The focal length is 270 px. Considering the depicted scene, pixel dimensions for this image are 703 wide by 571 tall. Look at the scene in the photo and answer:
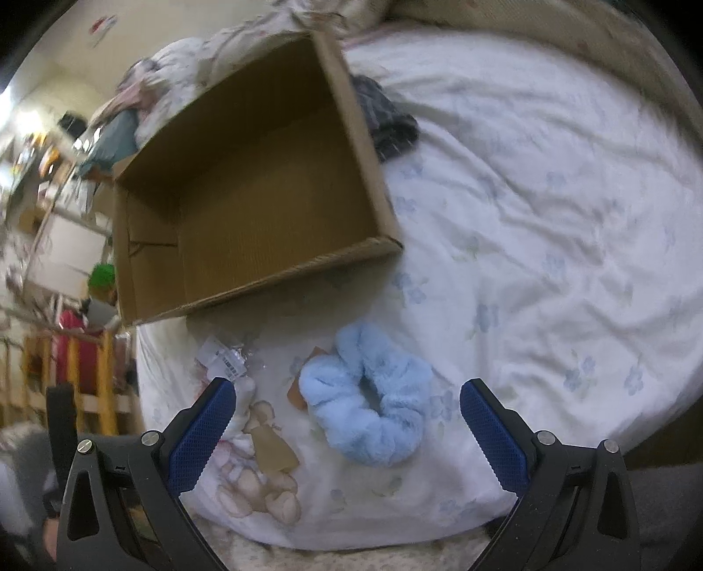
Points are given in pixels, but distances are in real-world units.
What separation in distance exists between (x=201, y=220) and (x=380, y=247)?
0.827ft

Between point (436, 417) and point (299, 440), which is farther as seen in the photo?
point (299, 440)

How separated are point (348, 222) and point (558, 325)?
196mm

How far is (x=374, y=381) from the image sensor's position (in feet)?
0.57

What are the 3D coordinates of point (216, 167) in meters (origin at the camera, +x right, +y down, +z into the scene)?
(-0.166, -0.171, 0.276)

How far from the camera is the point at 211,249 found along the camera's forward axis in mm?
287

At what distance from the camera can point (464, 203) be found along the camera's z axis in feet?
0.70

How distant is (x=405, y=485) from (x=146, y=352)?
1.274ft

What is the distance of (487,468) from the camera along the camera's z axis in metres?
0.15

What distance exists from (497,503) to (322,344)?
0.20 metres

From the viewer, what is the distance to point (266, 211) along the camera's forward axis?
0.26 metres

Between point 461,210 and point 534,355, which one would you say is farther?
point 461,210

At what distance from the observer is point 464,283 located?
0.20 m

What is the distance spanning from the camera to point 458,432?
0.549ft

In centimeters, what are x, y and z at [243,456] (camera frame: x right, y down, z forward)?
(-10.4, 14.9, 22.1)

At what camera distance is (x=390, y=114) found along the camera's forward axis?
0.748 feet

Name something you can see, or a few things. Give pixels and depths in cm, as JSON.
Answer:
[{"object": "open cardboard box", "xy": [246, 189], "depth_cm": 26.5}, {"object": "white flower-print bedsheet", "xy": [549, 197], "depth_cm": 17.7}, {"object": "dark checked cloth", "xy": [386, 118], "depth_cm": 22.7}, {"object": "fluffy light-blue scrunchie", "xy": [373, 399], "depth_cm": 17.7}]

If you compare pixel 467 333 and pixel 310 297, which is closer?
pixel 467 333
